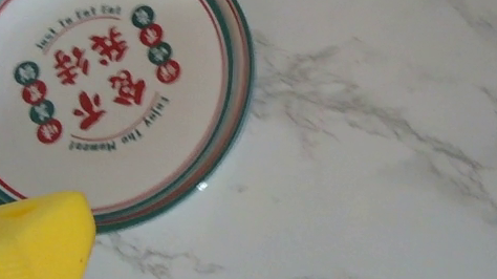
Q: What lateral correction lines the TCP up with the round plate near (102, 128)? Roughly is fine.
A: 13cm to the left
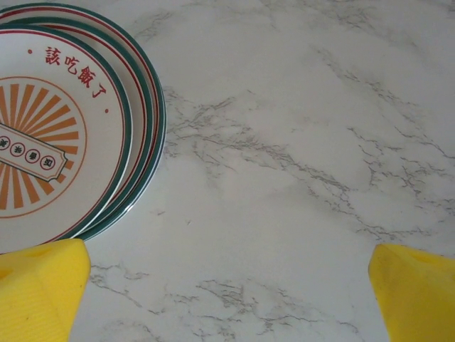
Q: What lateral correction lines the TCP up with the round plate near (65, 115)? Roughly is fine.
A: 13cm to the left
